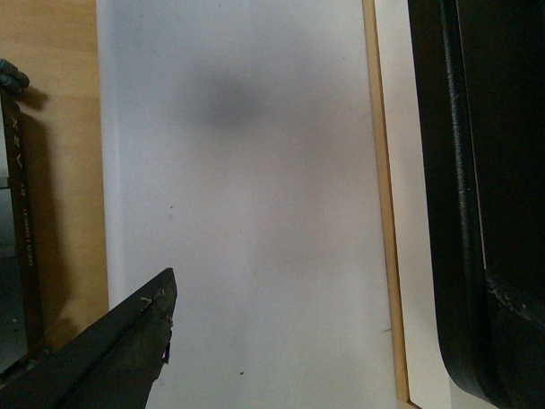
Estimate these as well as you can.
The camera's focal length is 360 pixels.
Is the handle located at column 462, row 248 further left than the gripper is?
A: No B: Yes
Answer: A: No
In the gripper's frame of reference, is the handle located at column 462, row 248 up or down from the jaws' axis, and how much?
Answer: Up by 0.015m.
